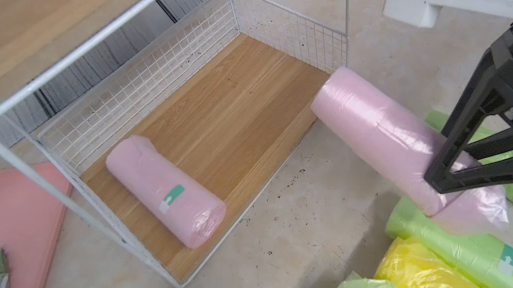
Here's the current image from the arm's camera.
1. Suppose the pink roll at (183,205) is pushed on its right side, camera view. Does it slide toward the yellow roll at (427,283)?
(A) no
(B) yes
(A) no
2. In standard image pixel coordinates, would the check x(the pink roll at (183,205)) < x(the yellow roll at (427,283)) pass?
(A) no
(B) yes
(B) yes
